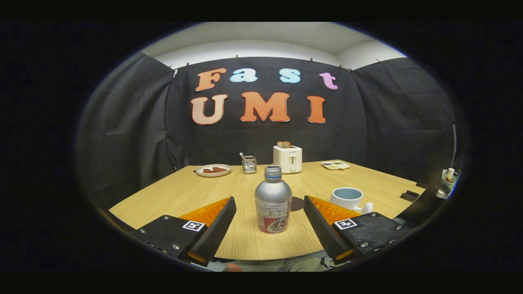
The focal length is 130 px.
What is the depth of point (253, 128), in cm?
86.2
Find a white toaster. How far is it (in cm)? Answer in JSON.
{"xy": [288, 159], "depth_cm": 65.2}
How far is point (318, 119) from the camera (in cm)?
87.8
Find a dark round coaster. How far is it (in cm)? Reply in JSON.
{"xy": [296, 203], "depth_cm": 35.5}
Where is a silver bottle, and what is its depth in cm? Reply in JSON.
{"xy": [273, 200], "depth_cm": 20.1}
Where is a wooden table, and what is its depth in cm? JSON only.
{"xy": [188, 191], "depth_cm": 45.2}
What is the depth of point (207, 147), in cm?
86.3
